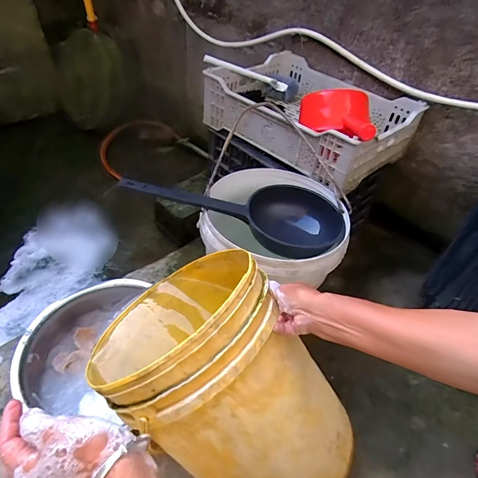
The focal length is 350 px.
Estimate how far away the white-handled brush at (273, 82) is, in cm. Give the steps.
Edge pixels: (203, 61), (298, 89)
Real size across the view ≈ 32.3 cm
Size in the image = √((298 − 203)² + (89 − 61)²) = 99 px
Depth = focal length × real size ÷ size in the image = 350 × 32.3 ÷ 99 = 114.2 cm
